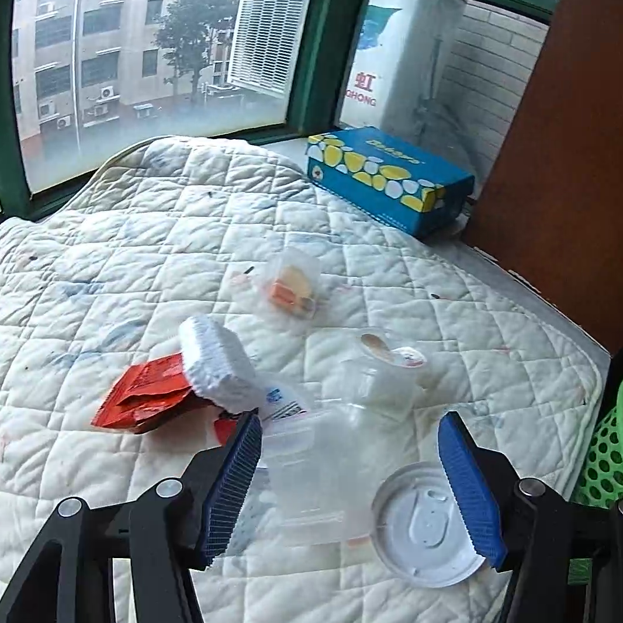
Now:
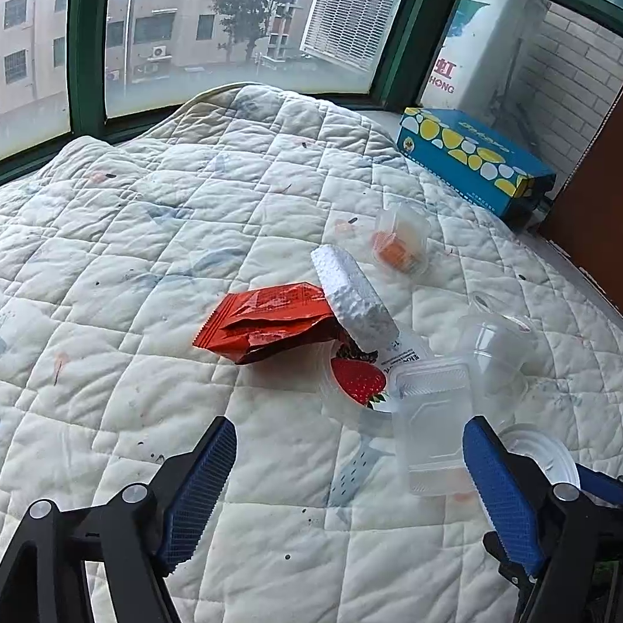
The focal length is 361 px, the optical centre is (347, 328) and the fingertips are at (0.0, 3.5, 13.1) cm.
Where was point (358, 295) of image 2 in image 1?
[210, 368]
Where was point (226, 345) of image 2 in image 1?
[118, 421]
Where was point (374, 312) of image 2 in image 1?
[227, 382]
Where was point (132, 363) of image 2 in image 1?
[58, 439]
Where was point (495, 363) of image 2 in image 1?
[382, 406]
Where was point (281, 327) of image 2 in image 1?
[162, 399]
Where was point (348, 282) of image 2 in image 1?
[201, 356]
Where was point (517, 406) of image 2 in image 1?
[420, 440]
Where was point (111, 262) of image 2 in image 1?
[37, 346]
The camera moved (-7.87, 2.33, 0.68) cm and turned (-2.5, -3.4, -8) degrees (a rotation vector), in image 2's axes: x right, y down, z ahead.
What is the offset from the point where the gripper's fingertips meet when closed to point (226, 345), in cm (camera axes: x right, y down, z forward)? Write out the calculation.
Match in image 1: (118, 421)
Lens distortion: too large to triangulate
Estimated depth ≈ 21.3 cm
Right of the camera ≈ -7.4 cm
Down from the camera ≈ 1.0 cm
Offset = (right, down, depth) - fingertips = (-7.4, 1.0, 21.3) - (0.0, 3.5, 13.1) = (-7.4, -2.5, 8.2) cm
Is that point where the fingertips would close? no
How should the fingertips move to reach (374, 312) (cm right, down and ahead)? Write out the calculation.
Match in image 1: (227, 382)
Lens distortion: small
Without the rotation = (227, 382) rotated by (2.5, 3.4, 8) degrees = (246, 350)
Disparity in x = 246 - 374 = -128 px
Pixels from centre = 246 - 347 = -101 px
Depth = (focal length × move right - pixels from centre × move ahead) / disparity = (361 × (-7.87) - (-101) × 0.68) / (-128) = (-2841.07 - (-68.68)) / (-128) = -2772.39 / (-128) = 21.7 cm
Right of the camera = (x - centre x) × depth / focal length = (374 - 347) × 21.7 / 361 = 1.6 cm
Down from the camera = (y - centre y) × depth / focal length = (312 - 328) × 21.7 / 361 = -1.0 cm
Offset = (right, down, depth) - fingertips = (1.6, -1.0, 21.7) - (0.0, 3.5, 13.1) = (1.6, -4.5, 8.6) cm
Is that point where the fingertips would close? no
